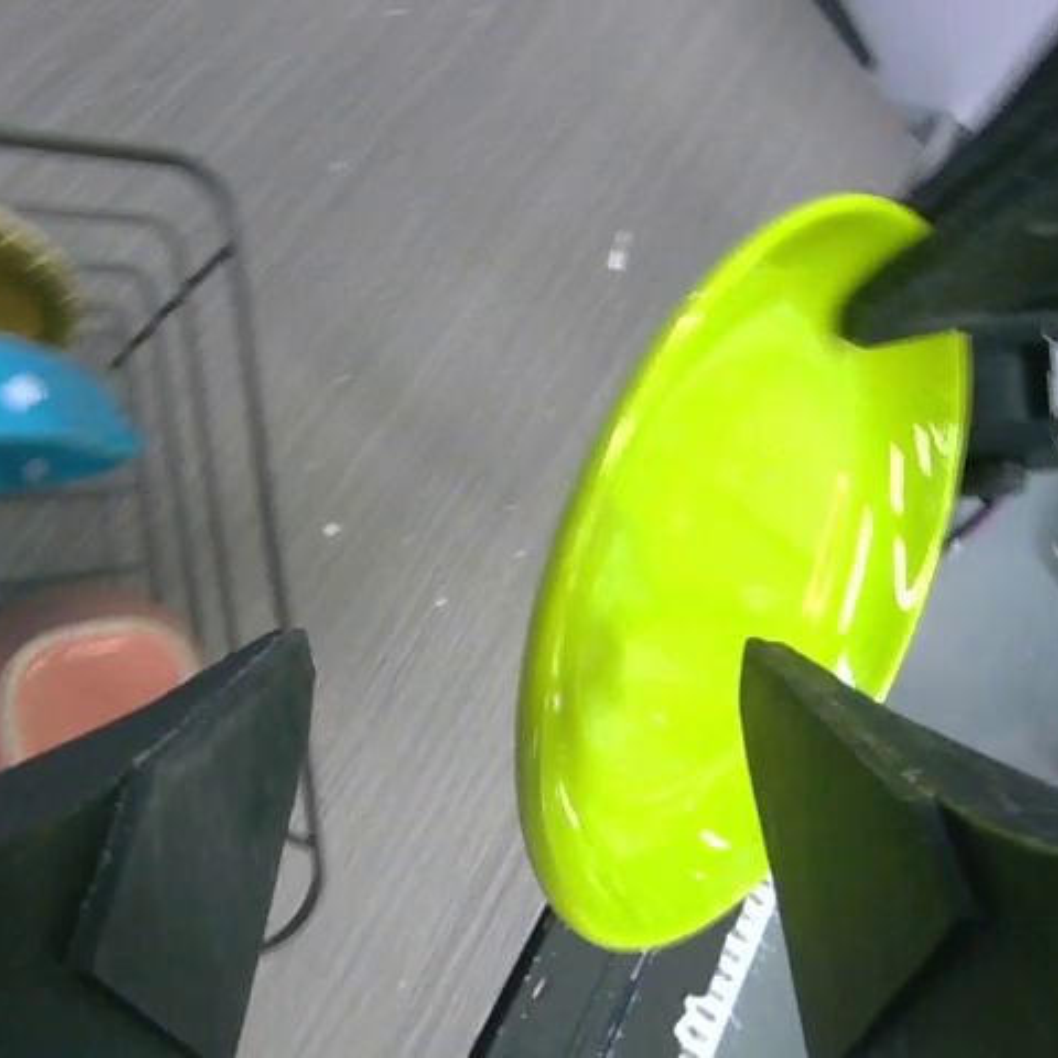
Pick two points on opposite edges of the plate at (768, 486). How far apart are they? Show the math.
Physical span ~ 14.0 cm
Edges: (592, 939), (888, 200)
Apparent span = sqrt((888 - 592)**2 + (939 - 200)**2) = 796 px
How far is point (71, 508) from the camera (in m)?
0.371
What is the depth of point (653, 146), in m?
0.561
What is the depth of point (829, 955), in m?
0.100
